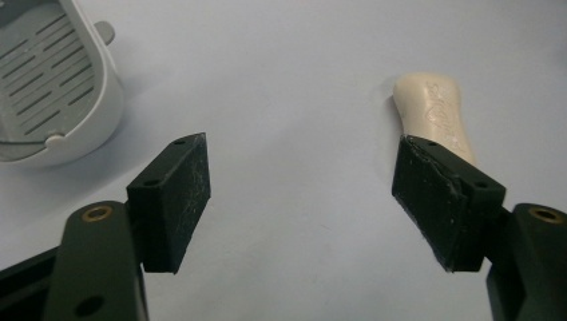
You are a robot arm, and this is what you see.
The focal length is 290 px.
The 3D distance between point (297, 130) and point (182, 233) comes to 150 mm.
A straight line from point (554, 175) to point (363, 158) would be 154 mm long.
The nearer to the camera, of point (523, 20) and point (554, 175), is point (554, 175).
Point (195, 205) is at a depth of 94 mm.
Point (543, 216) is at a depth of 69 mm.
The actual distance between point (195, 205) and point (543, 216) is close to 94 mm.
